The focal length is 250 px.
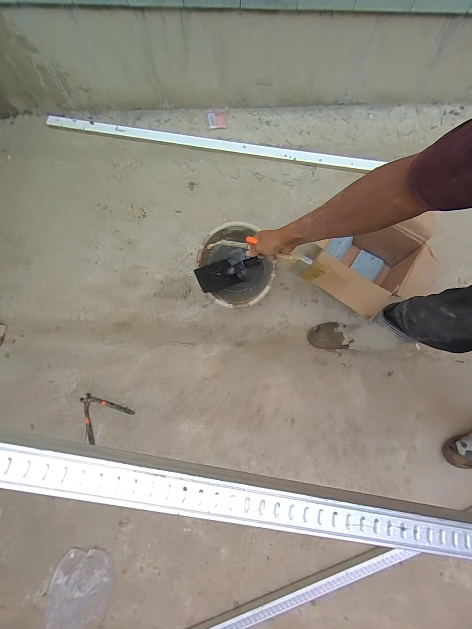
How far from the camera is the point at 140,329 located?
102.8cm

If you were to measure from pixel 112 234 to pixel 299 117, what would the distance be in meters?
1.053

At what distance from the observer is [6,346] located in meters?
1.037

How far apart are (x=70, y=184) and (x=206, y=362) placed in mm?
1063

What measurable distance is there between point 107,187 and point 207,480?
1329 millimetres

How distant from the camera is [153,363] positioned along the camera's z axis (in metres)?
0.998

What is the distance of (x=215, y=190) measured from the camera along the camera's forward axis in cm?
115.4

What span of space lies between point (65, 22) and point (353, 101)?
1.208 metres

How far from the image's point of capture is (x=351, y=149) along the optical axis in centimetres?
117.3

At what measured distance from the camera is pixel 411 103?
1.188m

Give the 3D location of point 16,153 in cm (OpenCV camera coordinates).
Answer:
(-108.3, -79.4, 121.7)

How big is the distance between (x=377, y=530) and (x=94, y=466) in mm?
292

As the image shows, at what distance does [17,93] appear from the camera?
1140 millimetres

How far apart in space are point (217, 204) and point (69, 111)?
0.908 meters

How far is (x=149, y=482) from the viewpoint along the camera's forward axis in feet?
0.765

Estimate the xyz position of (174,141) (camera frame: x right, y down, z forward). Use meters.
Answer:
(-0.293, -0.825, 1.181)

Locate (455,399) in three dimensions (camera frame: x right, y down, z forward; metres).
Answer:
(0.830, 0.322, 0.934)

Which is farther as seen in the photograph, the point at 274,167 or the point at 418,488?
the point at 274,167

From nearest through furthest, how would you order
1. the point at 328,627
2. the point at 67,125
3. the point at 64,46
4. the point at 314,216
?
1. the point at 314,216
2. the point at 328,627
3. the point at 64,46
4. the point at 67,125

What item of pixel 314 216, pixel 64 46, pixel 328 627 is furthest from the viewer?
pixel 64 46

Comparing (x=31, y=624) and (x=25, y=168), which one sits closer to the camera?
(x=31, y=624)

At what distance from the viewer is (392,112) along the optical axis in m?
1.199

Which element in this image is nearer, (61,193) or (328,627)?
(328,627)
